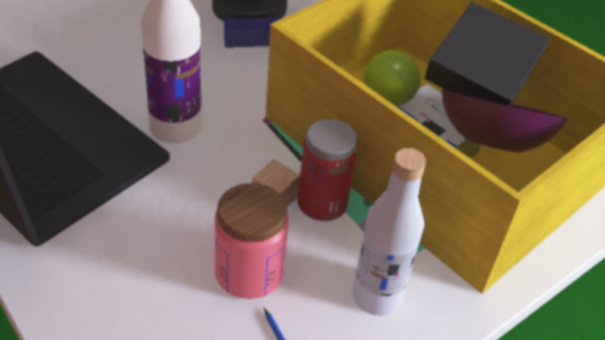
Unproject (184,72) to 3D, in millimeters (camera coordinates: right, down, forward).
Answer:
(-156, -128, 977)

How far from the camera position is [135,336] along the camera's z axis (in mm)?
849

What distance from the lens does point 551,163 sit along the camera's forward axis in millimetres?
1090

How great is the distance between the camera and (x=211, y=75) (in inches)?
46.23

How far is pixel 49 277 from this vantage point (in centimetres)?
89.2

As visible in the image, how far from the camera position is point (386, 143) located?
928mm

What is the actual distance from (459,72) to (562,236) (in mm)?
253

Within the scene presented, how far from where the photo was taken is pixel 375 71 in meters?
1.02

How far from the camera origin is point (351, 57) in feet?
3.83

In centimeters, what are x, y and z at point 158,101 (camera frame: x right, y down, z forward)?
(-19.7, -9.3, 101.1)

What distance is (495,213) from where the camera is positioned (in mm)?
843

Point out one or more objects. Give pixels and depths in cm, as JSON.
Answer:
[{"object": "laptop", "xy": [33, 129], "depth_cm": 104.4}, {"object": "bottle", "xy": [171, 51], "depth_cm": 94.5}, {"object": "block", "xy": [247, 32], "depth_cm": 120.9}, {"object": "jar", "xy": [327, 170], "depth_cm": 90.9}]

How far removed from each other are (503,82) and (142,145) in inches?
19.33
